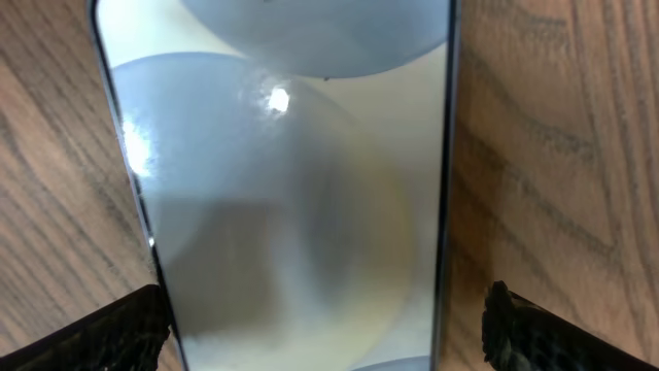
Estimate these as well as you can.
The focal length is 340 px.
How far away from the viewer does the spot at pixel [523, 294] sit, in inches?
4.1
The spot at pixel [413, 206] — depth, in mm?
90
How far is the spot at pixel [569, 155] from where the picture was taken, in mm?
90
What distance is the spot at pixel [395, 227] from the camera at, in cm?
9.1
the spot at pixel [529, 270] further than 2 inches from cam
yes
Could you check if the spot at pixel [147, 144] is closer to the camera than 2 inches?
no
